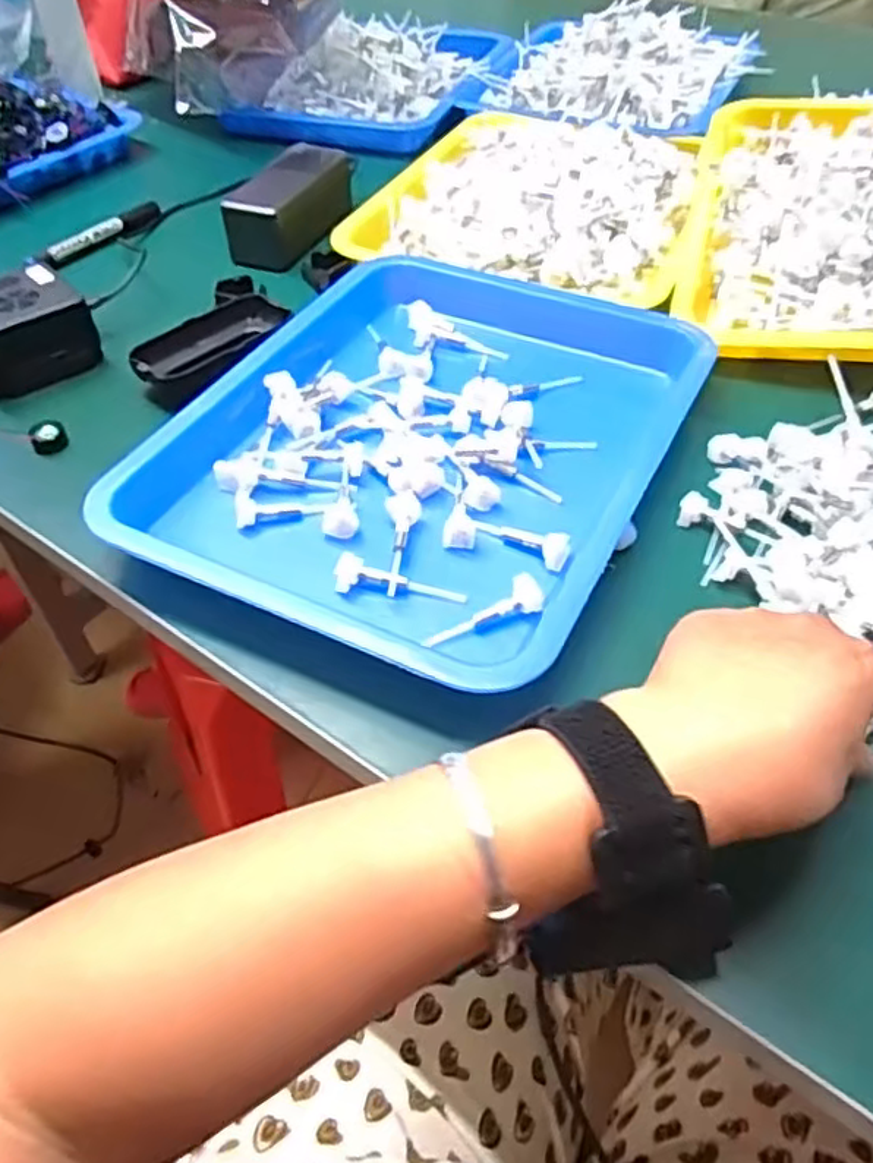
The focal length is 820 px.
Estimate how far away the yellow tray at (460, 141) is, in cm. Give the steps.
Edge pixels: (331, 231), (673, 287)
Real size ≈ 28.4 cm
Size in pixels = sqrt((673 - 331)^2 + (287 - 231)^2) = 347 px
Depth = focal length * real size / size in pixels = 820 * 28.4 / 347 = 67.1 cm
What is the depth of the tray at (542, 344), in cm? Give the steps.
Edge pixels: (104, 474), (556, 658)
Real size ≈ 29.5 cm
Size in pixels = sqrt((556 - 104)^2 + (658 - 474)^2) = 488 px
Depth = focal length * real size / size in pixels = 820 * 29.5 / 488 = 49.6 cm
